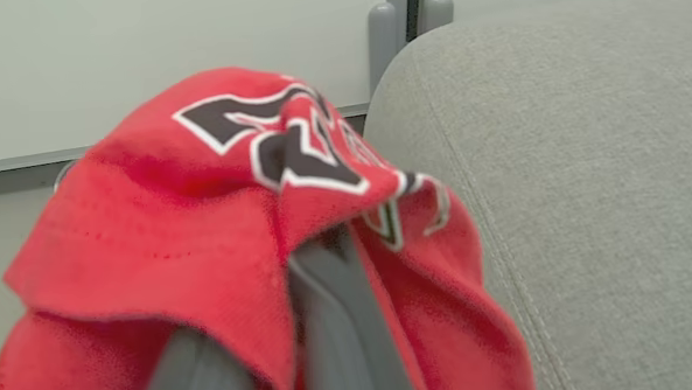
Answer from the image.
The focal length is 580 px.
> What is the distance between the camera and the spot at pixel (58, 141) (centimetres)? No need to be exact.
81 cm
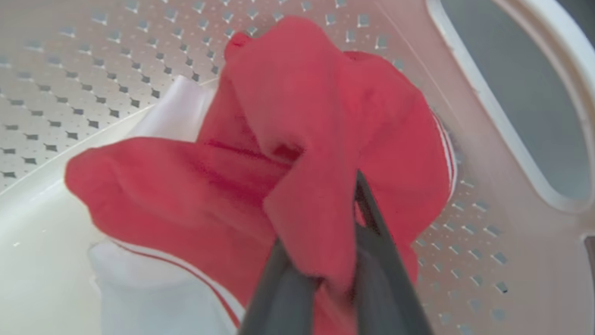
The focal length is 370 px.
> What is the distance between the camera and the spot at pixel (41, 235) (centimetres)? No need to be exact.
24 cm
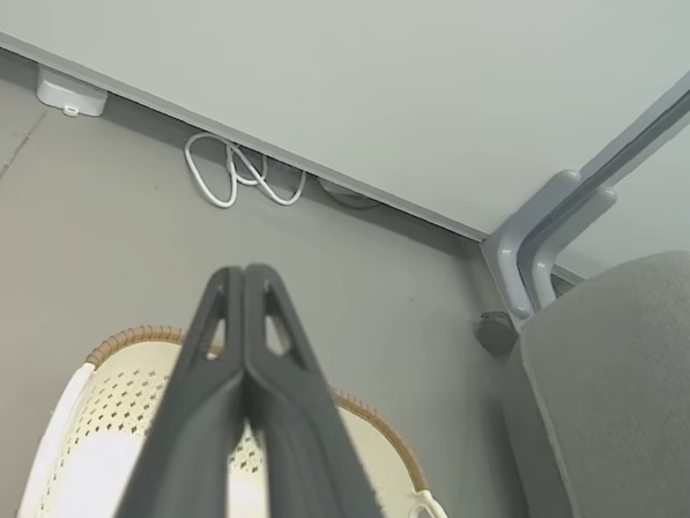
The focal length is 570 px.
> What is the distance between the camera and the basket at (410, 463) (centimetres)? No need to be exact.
48 cm
